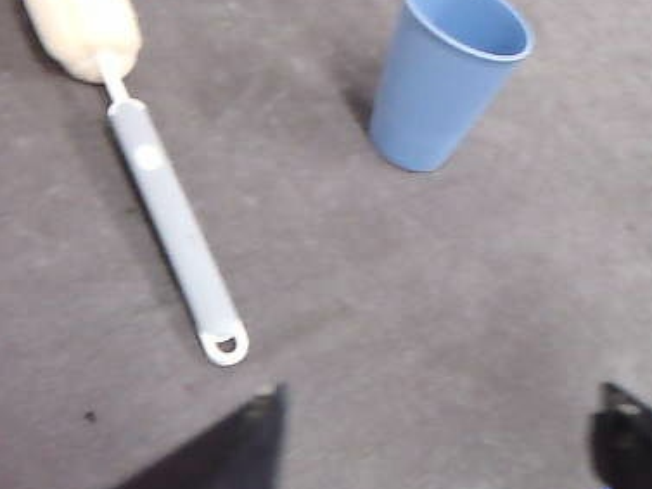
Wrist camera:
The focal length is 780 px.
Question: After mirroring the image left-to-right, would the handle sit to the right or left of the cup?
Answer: right

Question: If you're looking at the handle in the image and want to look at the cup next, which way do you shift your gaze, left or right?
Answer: right

